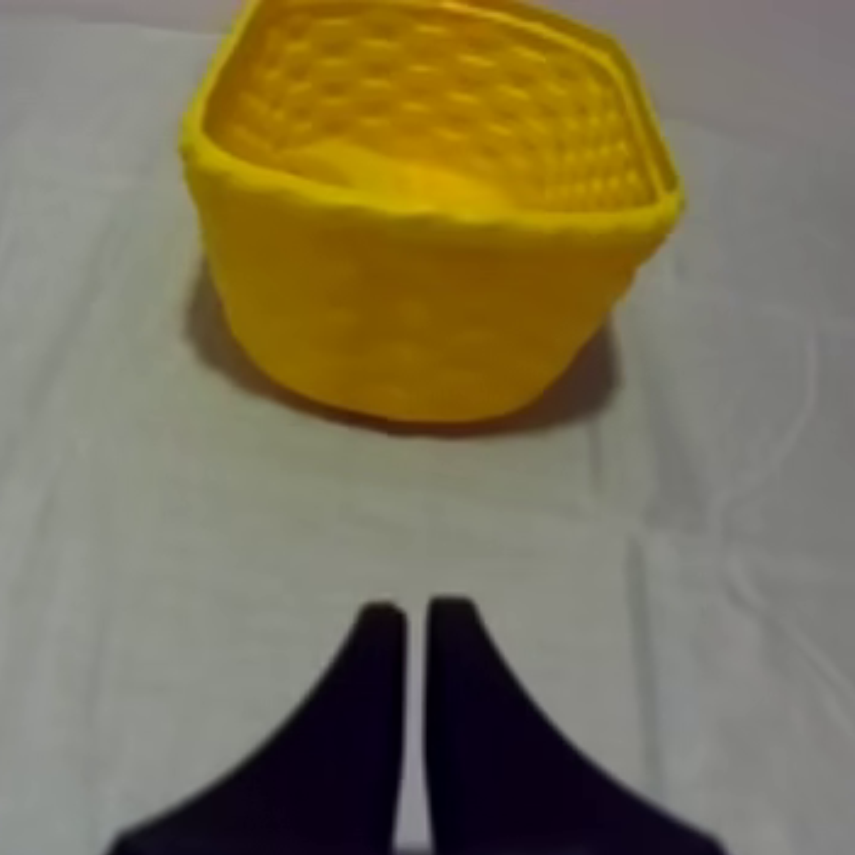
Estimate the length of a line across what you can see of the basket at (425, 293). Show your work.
True size ≈ 16.3 cm
Edge pixels: (198, 213), (678, 213)
Size in pixels = 678 - 198 = 480 px
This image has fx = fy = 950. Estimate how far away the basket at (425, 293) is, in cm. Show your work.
Distance from the camera = focal length * true size / size in pixels = 950 * 16.3 / 480 = 32.3 cm
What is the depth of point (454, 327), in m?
0.32
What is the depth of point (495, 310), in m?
0.32
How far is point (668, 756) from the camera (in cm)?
29.3
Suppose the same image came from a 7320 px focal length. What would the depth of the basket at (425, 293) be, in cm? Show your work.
Distance from the camera = focal length * true size / size in pixels = 7320 * 16.3 / 480 = 248.6 cm
